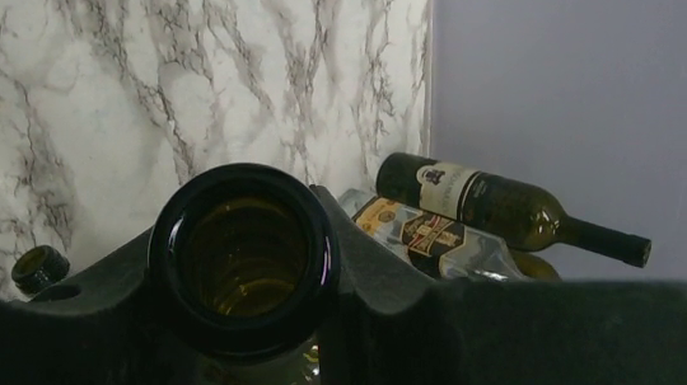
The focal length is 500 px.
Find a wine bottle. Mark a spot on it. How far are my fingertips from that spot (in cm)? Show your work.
Where the fingertips would meet: at (264, 193), depth ≈ 14.9 cm
Wine bottle: at (506, 207), depth ≈ 53.5 cm
Forward = object depth - fingertip depth = 53.5 - 14.9 = 38.6 cm
Right of the fingertips ≈ 24.7 cm
Down from the fingertips ≈ 6.7 cm
Distance = sqrt(forward^2 + right^2 + down^2) = sqrt(38.6^2 + 24.7^2 + 6.7^2) = 46.3 cm
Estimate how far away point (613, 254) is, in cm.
48.0
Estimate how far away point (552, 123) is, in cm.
60.6
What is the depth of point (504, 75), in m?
0.635
